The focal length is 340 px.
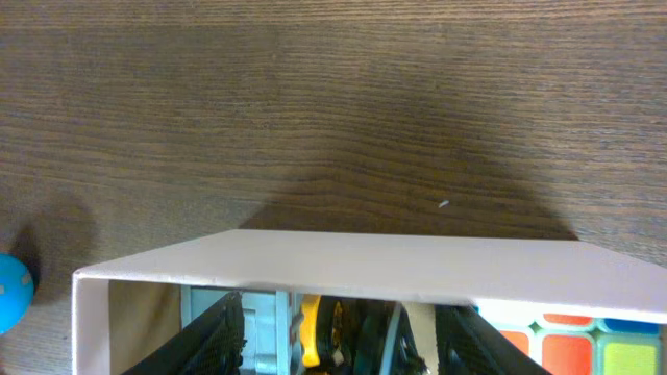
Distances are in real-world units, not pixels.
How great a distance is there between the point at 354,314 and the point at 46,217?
0.236 meters

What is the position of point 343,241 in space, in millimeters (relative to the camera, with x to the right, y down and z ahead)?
(6, 26, 160)

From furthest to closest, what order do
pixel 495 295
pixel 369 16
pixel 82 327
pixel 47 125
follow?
pixel 47 125 → pixel 369 16 → pixel 82 327 → pixel 495 295

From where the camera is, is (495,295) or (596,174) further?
(596,174)

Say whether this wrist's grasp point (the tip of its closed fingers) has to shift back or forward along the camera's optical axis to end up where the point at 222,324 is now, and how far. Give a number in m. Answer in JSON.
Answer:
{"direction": "back", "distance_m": 0.018}

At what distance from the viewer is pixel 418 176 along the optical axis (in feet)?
0.595

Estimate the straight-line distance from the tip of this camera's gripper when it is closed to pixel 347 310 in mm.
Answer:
48

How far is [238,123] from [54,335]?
204 millimetres

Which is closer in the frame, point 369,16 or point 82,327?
point 82,327

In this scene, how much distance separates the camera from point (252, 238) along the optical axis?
170 mm

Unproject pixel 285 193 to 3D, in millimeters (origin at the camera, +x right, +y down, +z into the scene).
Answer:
(-27, 4, 198)

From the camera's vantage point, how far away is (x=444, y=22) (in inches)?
6.96

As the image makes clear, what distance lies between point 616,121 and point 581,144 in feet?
0.060

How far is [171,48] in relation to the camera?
21.4cm

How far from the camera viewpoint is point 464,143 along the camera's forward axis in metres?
0.176

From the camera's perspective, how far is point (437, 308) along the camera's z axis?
0.301ft

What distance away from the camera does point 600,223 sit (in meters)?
0.163

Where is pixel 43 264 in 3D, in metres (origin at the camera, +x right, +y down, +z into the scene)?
(-0.205, 0.056, 0.239)

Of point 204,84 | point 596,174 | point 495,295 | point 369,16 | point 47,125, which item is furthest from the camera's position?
point 47,125

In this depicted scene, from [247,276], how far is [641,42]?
0.204 meters

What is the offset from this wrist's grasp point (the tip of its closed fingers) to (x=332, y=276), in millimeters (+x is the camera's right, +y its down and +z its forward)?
(1, -8, 4)

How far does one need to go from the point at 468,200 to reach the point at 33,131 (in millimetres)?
294

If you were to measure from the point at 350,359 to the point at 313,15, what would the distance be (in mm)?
180

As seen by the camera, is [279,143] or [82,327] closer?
[82,327]

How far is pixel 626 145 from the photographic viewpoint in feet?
0.526

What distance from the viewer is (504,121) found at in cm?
17.2

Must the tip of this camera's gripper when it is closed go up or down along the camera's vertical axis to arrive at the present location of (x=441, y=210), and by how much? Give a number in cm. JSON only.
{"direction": "up", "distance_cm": 2.2}
